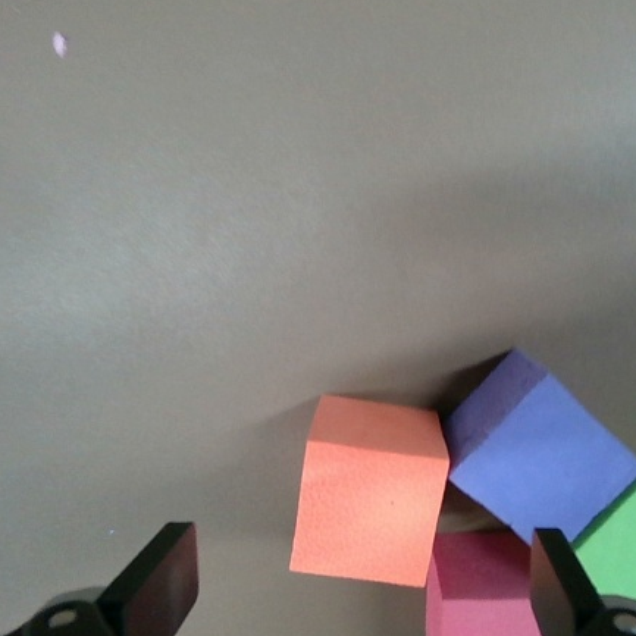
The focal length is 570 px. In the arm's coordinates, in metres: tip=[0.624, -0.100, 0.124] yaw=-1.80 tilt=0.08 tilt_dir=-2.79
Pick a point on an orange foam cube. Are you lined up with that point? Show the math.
Orange foam cube: pixel (369, 489)
Spot straight below the gripper: (368, 467)
Error right in the image ≈ 0.000 m
Error up in the image ≈ -0.010 m
Image right, in the arm's axes = (cos(yaw), sin(yaw)) = (cos(-1.80), sin(-1.80)) = (-0.227, -0.974)
Image up, in the arm's axes = (-sin(yaw), cos(yaw)) = (0.974, -0.227)
Move = error right * image right + error up * image up = 0.000 * (-0.227, -0.974) + (-0.010) * (0.974, -0.227) = (-0.010, 0.002) m
Target = tip + move = (0.624, -0.100) + (-0.010, 0.002) = (0.614, -0.098) m
Distance to move = sqrt((-0.010)^2 + 0.002^2) = 0.010 m
Lined up (within 0.02 m)? 0.010 < 0.02, so yes
